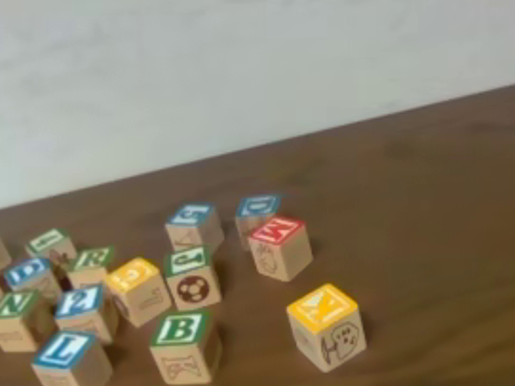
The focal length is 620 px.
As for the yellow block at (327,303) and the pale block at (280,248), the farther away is the pale block.
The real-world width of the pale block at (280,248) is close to 4 cm.
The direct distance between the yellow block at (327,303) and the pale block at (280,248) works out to 8 cm.
